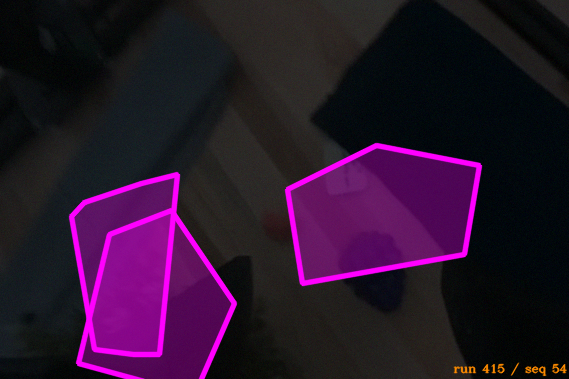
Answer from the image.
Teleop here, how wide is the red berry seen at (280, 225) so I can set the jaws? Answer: 3.5 cm.
